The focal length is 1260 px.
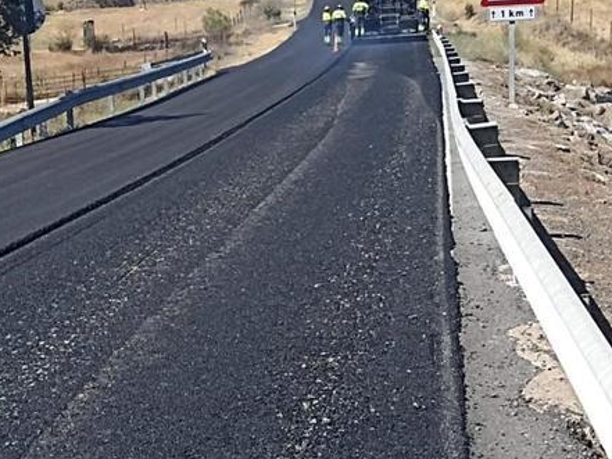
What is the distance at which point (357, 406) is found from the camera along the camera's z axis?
19.1ft

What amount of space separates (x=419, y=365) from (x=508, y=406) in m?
0.69

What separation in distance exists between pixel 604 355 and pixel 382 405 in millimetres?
1074

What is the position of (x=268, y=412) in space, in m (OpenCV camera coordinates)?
(-0.17, 0.83, 5.75)

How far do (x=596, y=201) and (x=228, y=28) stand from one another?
56.6 meters

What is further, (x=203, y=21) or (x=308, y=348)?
(x=203, y=21)

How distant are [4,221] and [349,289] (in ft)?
14.3

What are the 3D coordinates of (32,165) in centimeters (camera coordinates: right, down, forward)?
(-359, -84, 1630)

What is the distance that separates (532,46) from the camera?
43078 millimetres

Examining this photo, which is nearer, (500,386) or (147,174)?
(500,386)

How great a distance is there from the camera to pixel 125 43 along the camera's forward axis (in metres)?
74.9

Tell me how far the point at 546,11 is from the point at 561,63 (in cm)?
2147

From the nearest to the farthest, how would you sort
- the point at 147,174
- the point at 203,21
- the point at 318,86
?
the point at 147,174
the point at 318,86
the point at 203,21

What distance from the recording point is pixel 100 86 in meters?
24.4

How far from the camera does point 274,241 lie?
32.2 ft

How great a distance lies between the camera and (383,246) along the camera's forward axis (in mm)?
9523

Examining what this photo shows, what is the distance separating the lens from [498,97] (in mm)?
24791

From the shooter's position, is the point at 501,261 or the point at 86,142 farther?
the point at 86,142

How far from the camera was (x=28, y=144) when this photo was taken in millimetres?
19927

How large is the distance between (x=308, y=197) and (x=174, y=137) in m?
6.97

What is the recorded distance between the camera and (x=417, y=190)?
483 inches

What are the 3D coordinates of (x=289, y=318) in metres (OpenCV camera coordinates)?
(-0.10, 0.52, 7.45)

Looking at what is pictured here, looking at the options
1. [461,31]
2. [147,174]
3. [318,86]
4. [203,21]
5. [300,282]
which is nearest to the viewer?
[300,282]
